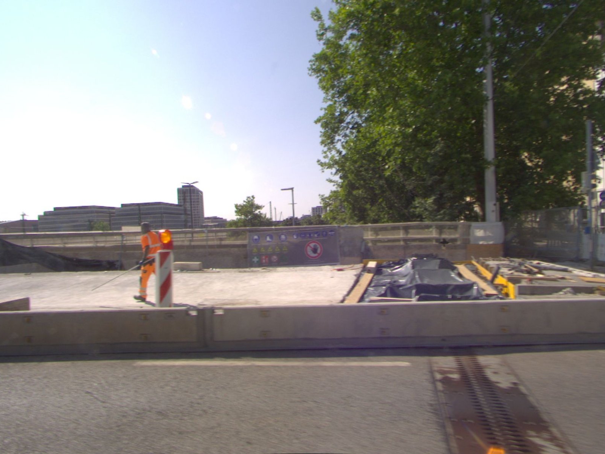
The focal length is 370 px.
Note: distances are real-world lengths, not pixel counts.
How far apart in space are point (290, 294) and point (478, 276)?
547cm

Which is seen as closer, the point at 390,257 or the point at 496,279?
the point at 496,279

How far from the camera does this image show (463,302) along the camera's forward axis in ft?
21.0

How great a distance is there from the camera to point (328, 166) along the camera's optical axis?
19.3 metres

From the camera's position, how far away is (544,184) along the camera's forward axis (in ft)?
47.2

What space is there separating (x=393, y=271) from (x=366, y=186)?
6.49 meters

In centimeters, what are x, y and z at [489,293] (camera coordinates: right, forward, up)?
(372, 732, -128)

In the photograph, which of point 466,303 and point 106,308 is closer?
point 466,303

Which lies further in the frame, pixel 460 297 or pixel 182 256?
pixel 182 256

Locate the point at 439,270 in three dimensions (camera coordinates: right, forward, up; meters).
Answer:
(3.41, 9.18, -1.05)

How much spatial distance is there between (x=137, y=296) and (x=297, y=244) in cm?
673

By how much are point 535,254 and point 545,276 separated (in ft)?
24.6

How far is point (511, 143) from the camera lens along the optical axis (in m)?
14.7

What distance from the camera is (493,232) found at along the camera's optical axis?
13954 mm

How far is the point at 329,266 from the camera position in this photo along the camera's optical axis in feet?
41.9

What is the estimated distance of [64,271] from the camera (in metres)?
13.3

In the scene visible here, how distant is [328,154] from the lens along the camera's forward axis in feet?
64.1

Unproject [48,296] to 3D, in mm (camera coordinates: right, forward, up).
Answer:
(-6317, 9302, -1675)

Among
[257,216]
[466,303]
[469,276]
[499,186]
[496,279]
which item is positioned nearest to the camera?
[466,303]

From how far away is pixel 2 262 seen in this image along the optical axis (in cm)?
1475

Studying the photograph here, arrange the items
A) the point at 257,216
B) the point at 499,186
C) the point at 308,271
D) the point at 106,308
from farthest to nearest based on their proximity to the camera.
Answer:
the point at 257,216 → the point at 499,186 → the point at 308,271 → the point at 106,308

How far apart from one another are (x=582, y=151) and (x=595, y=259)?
17.4 ft

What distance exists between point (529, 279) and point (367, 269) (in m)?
4.25
